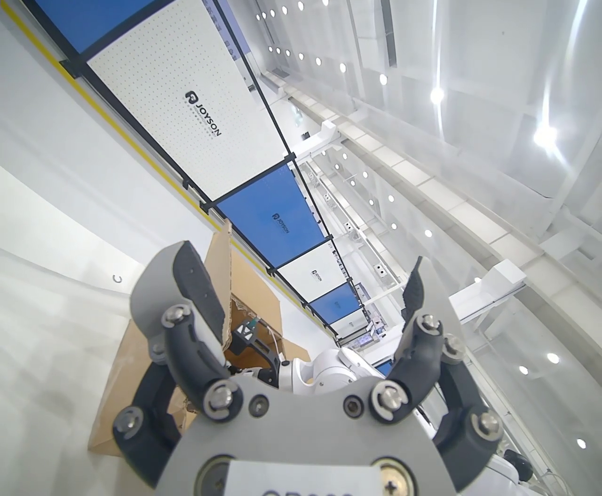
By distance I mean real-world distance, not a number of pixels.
range pixel (400, 89) to pixel (416, 19): 5 feet.
true distance pixel (294, 197) to pixel (304, 272): 5 feet.
pixel (304, 272) distance from lens: 12 feet.
pixel (116, 19) distance to camera: 4 feet.
pixel (297, 65) distance from lens: 28 feet.
farther object (pixel (354, 183) | pixel (400, 89)): Pixel (354, 183).
point-to-point distance pixel (354, 183)–pixel (116, 19): 25 feet.
